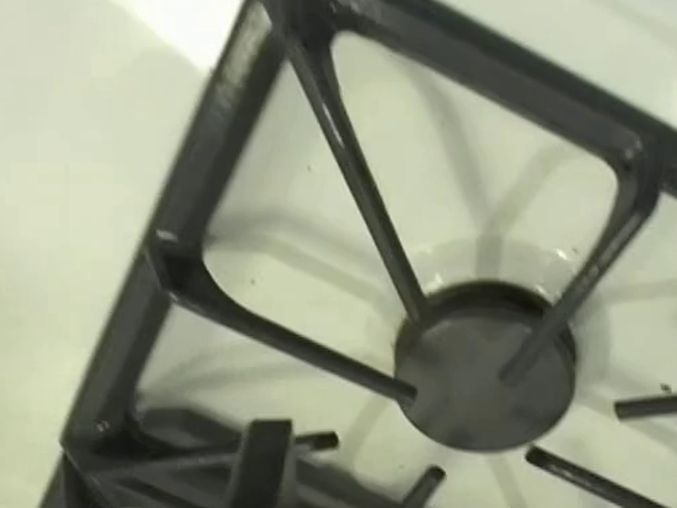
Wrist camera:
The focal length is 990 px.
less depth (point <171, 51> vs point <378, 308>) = point <171, 51>
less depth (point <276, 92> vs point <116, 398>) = point <276, 92>
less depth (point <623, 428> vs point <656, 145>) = point <656, 145>
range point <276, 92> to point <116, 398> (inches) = 5.7
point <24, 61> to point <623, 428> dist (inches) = 10.5
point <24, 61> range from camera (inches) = 12.8
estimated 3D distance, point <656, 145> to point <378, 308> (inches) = 5.0
